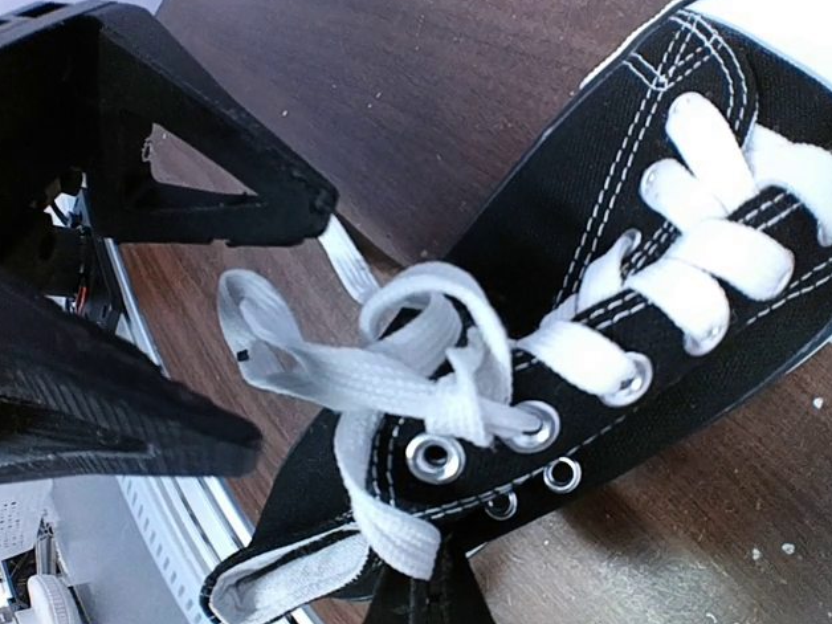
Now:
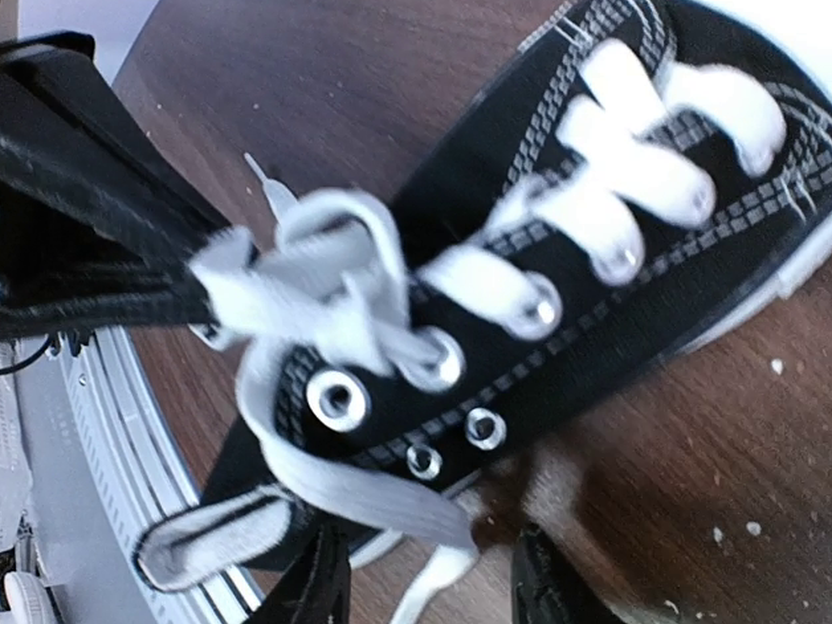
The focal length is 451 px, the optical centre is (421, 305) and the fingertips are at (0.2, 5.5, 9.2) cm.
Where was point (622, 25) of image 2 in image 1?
[701, 73]
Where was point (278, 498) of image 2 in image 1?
[348, 534]
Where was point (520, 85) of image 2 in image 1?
[593, 125]
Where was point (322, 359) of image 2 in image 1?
[424, 430]
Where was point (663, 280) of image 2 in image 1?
[737, 342]
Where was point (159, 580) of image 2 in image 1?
[230, 621]
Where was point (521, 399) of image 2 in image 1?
[599, 449]
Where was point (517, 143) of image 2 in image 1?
[595, 192]
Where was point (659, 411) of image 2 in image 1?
[710, 444]
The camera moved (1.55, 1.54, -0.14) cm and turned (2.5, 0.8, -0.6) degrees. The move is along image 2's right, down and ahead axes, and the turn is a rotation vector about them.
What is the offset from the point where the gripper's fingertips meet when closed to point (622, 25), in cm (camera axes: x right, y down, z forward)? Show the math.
Same point in image 1: (701, 73)
Lens distortion: too large to triangulate
Depth by eye: about 7.7 cm
Right of the camera: about 4.3 cm
Down from the camera: about -6.0 cm
From the fingertips = (right, down, depth) - fingertips = (4.3, -6.0, 7.7) - (0.2, 5.5, 9.2) = (4.1, -11.5, -1.5) cm
Would closing now pinch that exact spot? no
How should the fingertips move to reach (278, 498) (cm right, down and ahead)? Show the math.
Same point in image 1: (348, 534)
Lens distortion: too large to triangulate
Depth by eye: about 10.3 cm
Right of the camera: about -3.6 cm
Down from the camera: about 4.9 cm
From the fingertips = (right, down, depth) - fingertips = (-3.6, 4.9, 10.3) - (0.2, 5.5, 9.2) = (-3.8, -0.6, 1.1) cm
Would closing now pinch that exact spot? maybe
